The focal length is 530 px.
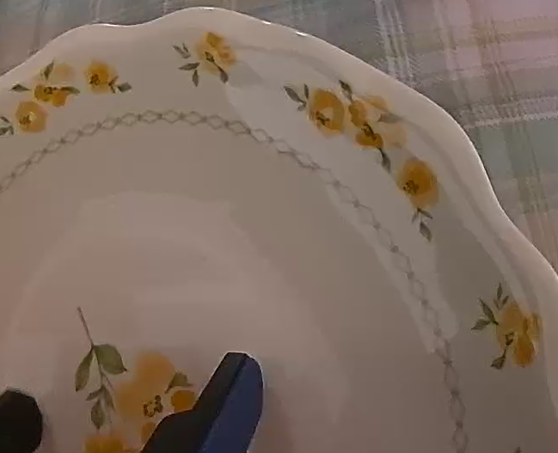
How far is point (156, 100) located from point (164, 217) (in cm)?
3.1

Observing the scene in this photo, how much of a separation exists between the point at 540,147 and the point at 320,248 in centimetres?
6.5

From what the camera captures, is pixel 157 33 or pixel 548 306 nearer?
pixel 548 306

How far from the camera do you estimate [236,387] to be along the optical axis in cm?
10.6

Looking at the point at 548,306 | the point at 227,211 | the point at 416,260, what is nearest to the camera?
the point at 548,306

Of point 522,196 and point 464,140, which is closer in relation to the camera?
point 464,140

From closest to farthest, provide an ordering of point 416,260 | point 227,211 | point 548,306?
point 548,306 < point 416,260 < point 227,211

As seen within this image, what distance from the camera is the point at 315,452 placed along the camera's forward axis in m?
0.12

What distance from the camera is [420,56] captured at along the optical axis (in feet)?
0.47

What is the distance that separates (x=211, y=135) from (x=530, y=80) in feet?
0.29

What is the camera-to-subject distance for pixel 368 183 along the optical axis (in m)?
0.11

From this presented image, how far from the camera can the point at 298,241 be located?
0.415 feet

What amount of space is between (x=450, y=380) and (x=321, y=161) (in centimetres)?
5.7

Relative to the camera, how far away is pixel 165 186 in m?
0.14

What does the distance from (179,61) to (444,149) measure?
71 millimetres

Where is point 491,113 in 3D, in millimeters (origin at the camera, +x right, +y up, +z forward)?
(56, 31, 132)

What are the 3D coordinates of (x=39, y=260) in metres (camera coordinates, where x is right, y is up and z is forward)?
(-0.074, -0.010, 0.151)

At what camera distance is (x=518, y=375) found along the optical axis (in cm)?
8.9

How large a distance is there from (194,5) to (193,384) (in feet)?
0.40

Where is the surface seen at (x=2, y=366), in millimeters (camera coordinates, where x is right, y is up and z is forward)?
(-90, -42, 147)

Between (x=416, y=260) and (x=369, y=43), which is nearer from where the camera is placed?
(x=416, y=260)

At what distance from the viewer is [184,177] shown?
0.14m

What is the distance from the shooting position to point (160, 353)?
134mm
